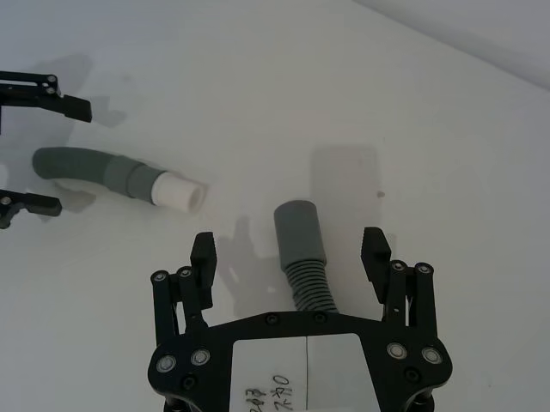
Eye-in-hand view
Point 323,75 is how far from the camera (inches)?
12.2
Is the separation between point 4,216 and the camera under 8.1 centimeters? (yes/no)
No
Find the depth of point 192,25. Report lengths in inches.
14.4
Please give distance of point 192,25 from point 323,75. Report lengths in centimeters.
16.5
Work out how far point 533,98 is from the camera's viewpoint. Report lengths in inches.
10.9
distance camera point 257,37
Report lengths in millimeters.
343
